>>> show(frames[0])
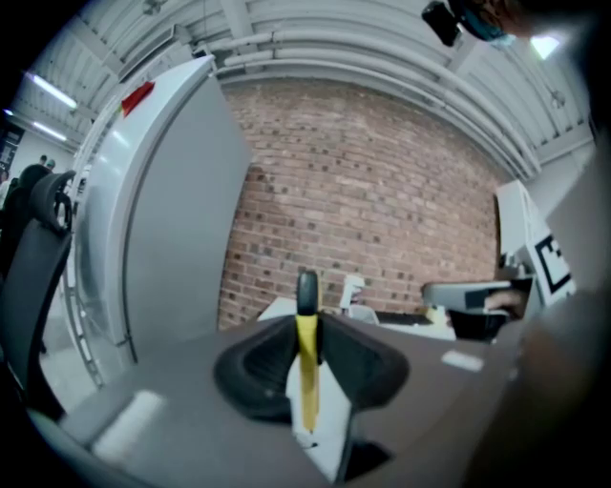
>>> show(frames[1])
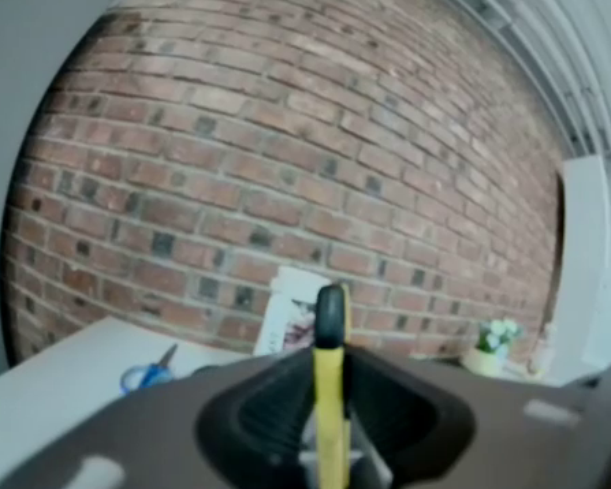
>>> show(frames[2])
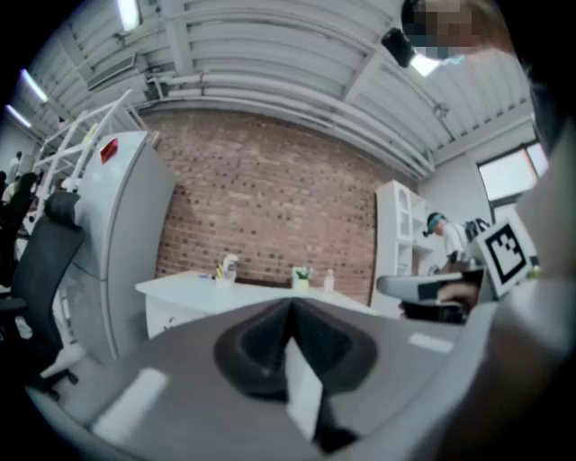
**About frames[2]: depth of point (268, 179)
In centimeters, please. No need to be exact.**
119 cm

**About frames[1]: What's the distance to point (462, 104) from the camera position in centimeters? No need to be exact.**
48 cm

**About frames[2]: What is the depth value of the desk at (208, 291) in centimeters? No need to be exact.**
60 cm

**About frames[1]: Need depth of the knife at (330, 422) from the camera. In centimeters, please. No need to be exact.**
9 cm

